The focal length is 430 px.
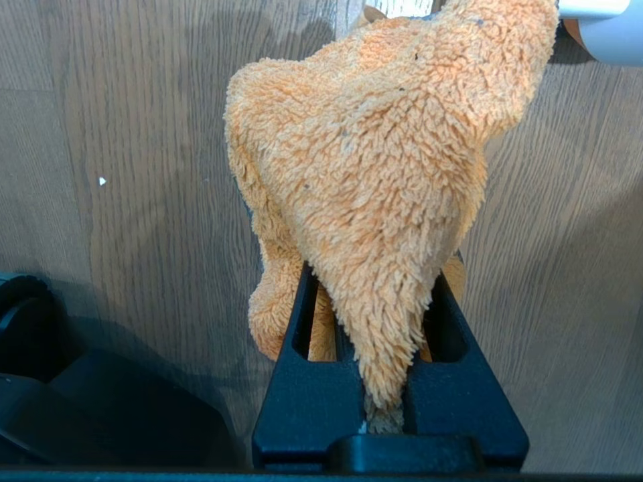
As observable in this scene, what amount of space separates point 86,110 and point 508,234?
15.91 inches

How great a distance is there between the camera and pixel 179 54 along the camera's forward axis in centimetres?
35.3

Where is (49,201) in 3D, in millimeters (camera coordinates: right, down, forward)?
(-264, -38, 424)

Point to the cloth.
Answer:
[368, 168]

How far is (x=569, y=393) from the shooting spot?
500 mm

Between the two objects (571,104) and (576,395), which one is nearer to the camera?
(571,104)

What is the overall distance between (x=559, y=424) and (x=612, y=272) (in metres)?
0.218

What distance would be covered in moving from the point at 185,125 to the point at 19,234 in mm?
219

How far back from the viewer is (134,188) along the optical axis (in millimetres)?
412

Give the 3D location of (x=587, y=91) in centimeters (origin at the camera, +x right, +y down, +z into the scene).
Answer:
(22.3, -12.6, 35.7)

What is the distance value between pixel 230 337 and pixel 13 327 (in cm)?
20.5

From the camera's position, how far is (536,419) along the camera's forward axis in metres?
0.522

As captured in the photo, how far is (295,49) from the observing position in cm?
34.7

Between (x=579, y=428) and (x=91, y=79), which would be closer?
(x=91, y=79)

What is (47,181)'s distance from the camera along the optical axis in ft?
1.357

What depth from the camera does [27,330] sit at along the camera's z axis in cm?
42.8

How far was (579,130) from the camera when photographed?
37.1 centimetres
